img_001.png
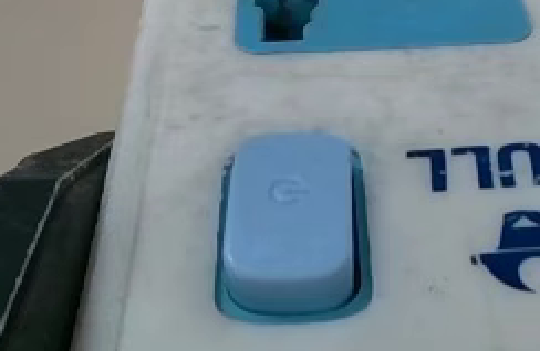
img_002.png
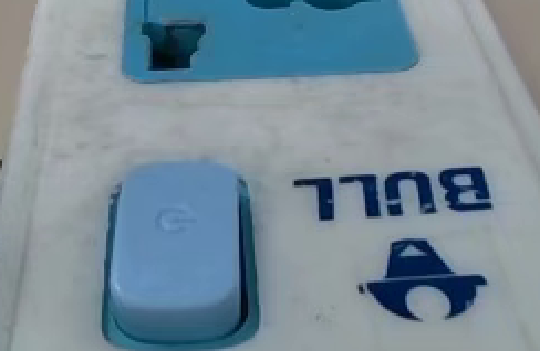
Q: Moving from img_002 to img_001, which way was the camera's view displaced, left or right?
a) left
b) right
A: a) left
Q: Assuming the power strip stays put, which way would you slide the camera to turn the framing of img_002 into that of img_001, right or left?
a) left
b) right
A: a) left
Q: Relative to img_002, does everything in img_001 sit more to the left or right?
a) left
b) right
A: b) right
